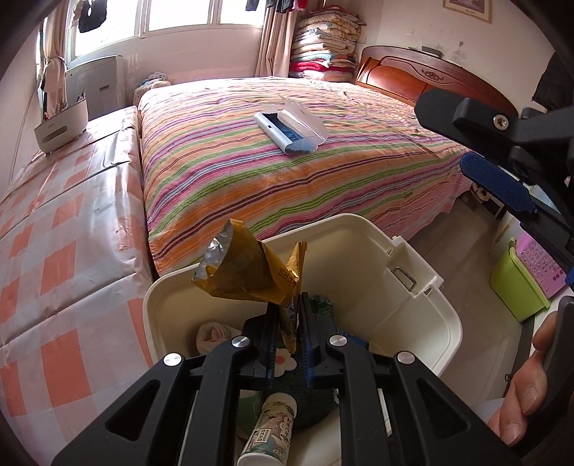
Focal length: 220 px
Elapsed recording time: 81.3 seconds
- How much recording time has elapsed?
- The elapsed recording time is 81.3 seconds.
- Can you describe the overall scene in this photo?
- A black gripper holds a shiny gold wrapper above a cream-coloured container with several items inside. Behind it is a bed with a colourful cover, and a table with a checked covering stands on the left. Folded fabrics are stacked near the windows at the back of the room.
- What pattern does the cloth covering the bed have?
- Multicoloured stripes
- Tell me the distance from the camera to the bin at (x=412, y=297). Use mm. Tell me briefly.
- Maybe 182 mm.
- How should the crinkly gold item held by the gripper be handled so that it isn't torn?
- Hold it with a light, steady grip and avoid pulling on its thin edges.
